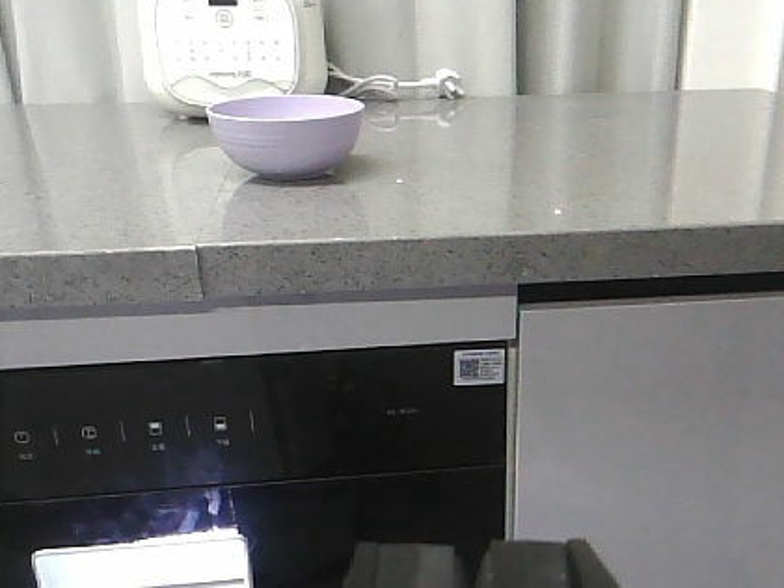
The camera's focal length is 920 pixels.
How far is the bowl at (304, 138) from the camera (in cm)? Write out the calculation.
Real size: about 11.5 cm
Edge pixels: (216, 138), (356, 138)
Apparent size = 356 - 216 = 140 px
Distance from the camera = focal length * real size / apparent size = 920 * 11.5 / 140 = 75.6 cm
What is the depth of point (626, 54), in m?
1.28
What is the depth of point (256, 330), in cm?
67.3
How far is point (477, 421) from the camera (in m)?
0.73
